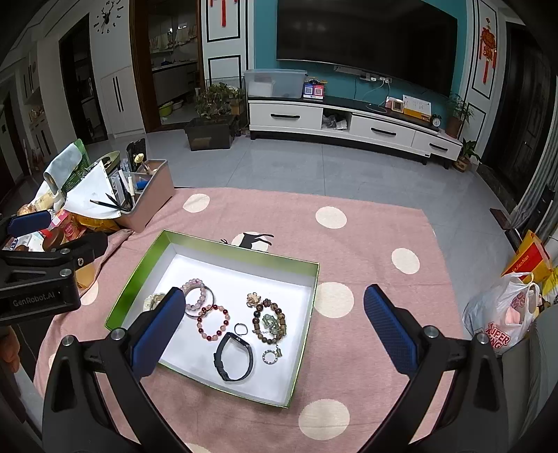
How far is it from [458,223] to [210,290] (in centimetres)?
161.3

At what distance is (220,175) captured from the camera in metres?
1.406

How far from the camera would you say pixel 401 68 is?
124.6cm

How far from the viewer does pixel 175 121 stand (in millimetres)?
2370

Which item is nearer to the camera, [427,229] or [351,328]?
[351,328]

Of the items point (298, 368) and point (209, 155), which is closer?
point (298, 368)

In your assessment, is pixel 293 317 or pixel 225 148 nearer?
pixel 293 317

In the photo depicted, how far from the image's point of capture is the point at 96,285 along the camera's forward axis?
328 millimetres

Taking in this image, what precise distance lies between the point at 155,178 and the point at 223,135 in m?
1.307

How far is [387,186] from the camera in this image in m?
1.369

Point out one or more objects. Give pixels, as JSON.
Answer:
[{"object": "yellow bag", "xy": [526, 258]}, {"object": "black band", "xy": [233, 357]}, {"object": "plastic bag", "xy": [505, 309]}, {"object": "brown bead bracelet", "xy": [270, 322]}]

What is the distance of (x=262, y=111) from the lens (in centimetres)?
156.2

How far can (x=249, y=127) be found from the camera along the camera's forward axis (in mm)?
1692

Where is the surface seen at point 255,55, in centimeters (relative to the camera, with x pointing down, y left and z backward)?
(-152.4, 18.7, -145.8)

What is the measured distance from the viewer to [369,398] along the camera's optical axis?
8.51 inches

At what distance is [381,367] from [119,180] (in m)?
0.645

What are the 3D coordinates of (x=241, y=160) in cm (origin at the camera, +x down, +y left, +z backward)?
(-49.0, 25.5, -153.6)

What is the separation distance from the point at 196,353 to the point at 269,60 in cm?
206.3
